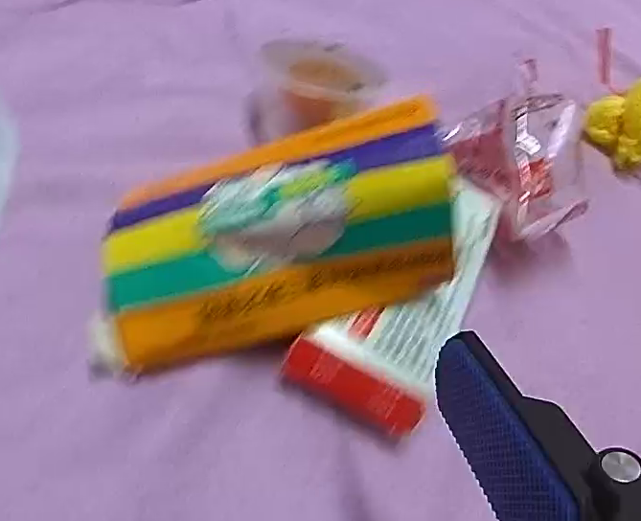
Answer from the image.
Camera-to-pixel [331, 162] range? Use inches. Return JSON. -> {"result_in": 6.6}
Looking at this photo, what's the depth of pixel [631, 359]? Use inches. Return JSON. -> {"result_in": 9.2}
Need depth of pixel [17, 178] from the camera. Use inches. Return JSON. -> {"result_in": 7.9}
Tell me if pixel [485, 520] is beyond 4 inches from the camera. Return JSON. -> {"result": true}
How much distance separates the camera from pixel [15, 51]? Use inches. Return JSON. -> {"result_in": 9.7}
What's the distance to pixel [301, 137] from the camera position? Use inches. Return JSON. -> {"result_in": 7.0}
Calculate the distance from pixel [331, 162] to pixel [17, 178]. Use inches. Return JSON. -> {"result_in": 4.8}
Pixel [631, 359] is how far from pixel [301, 137]? Use inches. Return JSON. -> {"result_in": 6.9}
